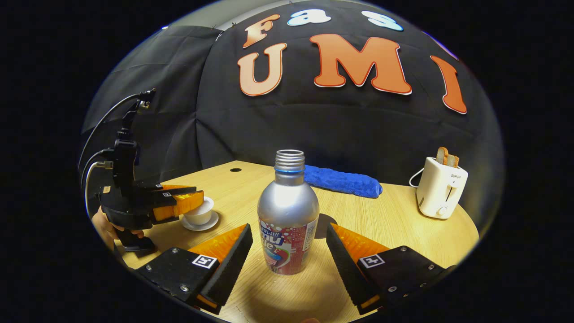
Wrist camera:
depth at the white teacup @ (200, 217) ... 23.5 cm
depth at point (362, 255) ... 7.7 cm
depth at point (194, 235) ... 22.5 cm
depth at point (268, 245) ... 13.8 cm
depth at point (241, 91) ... 59.1 cm
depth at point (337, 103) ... 46.4 cm
